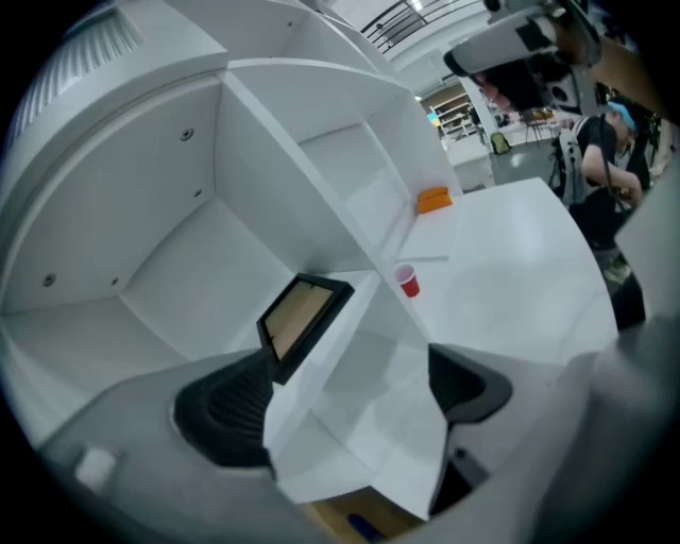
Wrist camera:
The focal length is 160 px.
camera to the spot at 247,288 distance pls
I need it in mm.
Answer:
302 millimetres
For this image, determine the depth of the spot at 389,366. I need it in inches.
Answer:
13.3 inches
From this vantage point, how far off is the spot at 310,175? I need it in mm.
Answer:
127 millimetres
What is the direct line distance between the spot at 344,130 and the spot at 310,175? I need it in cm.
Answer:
61.9 centimetres
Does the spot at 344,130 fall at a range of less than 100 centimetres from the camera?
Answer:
yes
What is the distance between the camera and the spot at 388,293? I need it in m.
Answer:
0.209 metres
